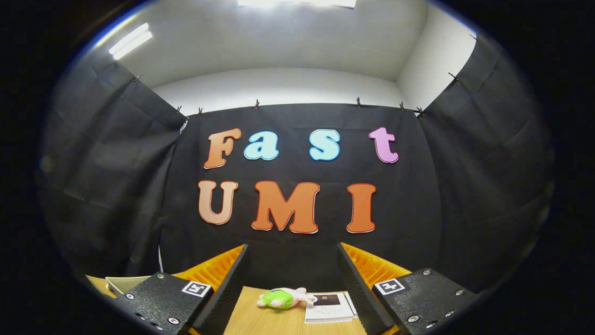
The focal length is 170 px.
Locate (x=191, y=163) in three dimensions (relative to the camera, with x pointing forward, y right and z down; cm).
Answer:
(106.9, -74.9, -4.1)

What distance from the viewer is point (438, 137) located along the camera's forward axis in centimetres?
90.4

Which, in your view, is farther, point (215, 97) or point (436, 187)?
point (215, 97)

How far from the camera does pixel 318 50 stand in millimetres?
1741

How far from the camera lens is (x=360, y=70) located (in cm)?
203.3

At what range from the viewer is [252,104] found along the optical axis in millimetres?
1734

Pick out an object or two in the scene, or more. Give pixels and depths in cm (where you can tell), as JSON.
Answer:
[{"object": "booklet", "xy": [329, 307]}, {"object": "small green toy", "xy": [278, 298], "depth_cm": 41.8}]

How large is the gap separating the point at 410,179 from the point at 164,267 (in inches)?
68.50

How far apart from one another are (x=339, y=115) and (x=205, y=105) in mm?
1559

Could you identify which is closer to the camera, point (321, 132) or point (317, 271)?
point (317, 271)

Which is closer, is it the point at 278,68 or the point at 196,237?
the point at 196,237

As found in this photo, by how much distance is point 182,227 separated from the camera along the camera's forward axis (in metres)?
0.862

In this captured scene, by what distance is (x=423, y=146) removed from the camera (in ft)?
3.284

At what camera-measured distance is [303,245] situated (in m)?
0.791

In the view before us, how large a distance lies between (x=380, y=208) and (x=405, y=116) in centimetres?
88.9

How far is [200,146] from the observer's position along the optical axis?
3.793 ft

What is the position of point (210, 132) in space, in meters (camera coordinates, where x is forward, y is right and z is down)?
(1.217, -0.682, -0.325)

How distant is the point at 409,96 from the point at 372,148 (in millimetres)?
1681
